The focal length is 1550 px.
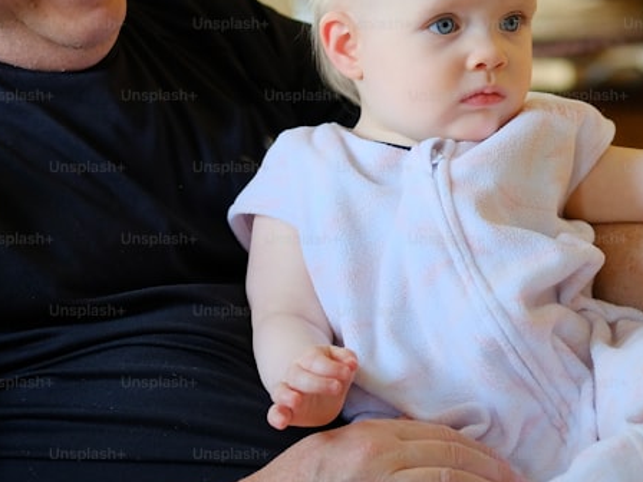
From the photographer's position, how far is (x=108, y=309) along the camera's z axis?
60.1 inches

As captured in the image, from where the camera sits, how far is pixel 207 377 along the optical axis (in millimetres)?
1494

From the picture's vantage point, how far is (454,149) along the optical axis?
4.78ft

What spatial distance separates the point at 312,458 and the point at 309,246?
0.21m

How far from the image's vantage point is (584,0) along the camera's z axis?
346cm

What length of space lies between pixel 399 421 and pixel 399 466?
6 cm

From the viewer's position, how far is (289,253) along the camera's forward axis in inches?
58.0

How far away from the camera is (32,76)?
1.56 meters

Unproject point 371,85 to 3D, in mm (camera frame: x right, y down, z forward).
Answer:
(48, -151, 1498)

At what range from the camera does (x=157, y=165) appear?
159 centimetres

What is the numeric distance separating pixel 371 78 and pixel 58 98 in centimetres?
32

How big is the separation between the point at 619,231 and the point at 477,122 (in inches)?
9.5

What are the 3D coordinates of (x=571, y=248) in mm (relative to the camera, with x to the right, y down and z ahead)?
(234, 8, 1440)

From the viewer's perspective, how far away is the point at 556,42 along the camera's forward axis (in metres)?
3.43

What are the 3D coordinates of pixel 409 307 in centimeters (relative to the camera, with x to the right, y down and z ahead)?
(8, 6, 141)

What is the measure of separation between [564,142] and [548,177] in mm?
45

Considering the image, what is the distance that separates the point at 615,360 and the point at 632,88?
1986 millimetres

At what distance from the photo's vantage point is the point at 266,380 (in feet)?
4.56
